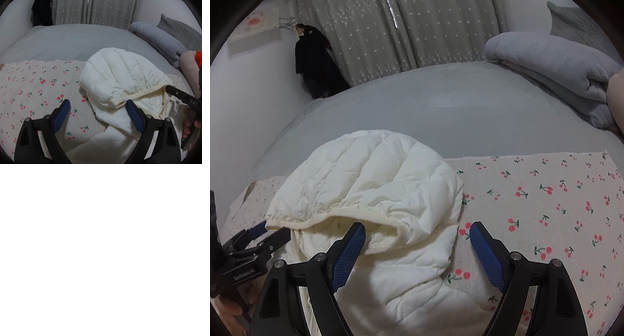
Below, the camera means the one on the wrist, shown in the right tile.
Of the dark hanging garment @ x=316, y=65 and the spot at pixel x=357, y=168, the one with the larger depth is the dark hanging garment @ x=316, y=65.
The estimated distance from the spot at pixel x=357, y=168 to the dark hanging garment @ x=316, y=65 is 67.3 inches.
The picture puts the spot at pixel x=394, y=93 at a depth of 17.8 inches.
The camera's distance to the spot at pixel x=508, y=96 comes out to 11.6 inches.
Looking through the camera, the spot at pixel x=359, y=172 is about 5.0 inches away.
